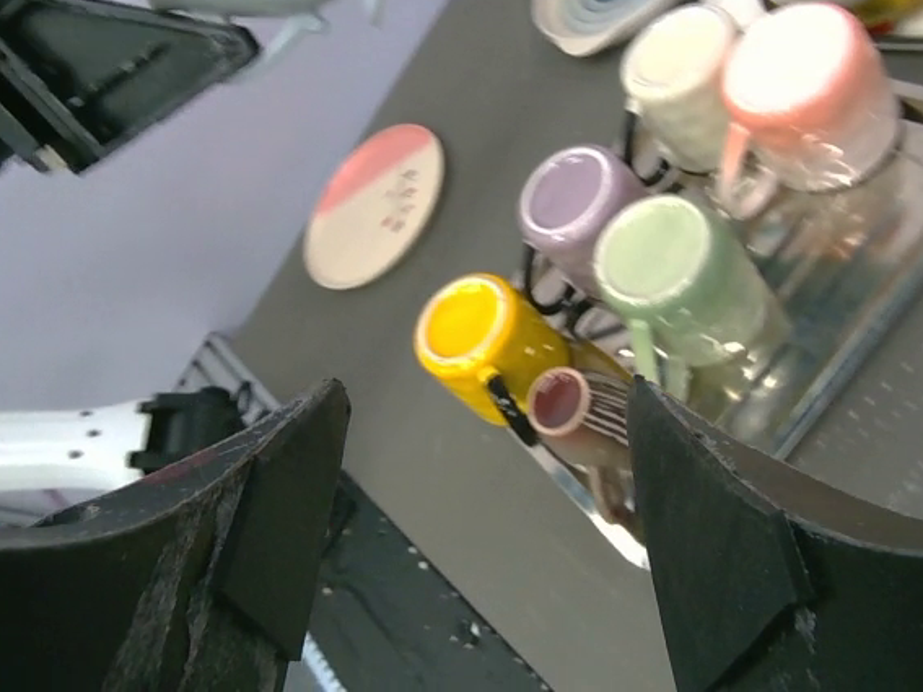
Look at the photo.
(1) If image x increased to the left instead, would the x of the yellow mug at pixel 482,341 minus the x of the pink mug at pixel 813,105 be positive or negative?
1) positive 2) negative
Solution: 1)
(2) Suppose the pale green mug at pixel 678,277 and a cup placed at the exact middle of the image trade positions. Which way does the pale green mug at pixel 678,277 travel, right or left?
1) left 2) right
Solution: 1)
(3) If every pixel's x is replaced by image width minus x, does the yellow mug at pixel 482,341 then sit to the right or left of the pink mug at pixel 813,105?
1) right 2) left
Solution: 1)
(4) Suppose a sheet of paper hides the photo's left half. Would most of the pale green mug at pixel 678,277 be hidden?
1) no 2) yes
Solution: 1)
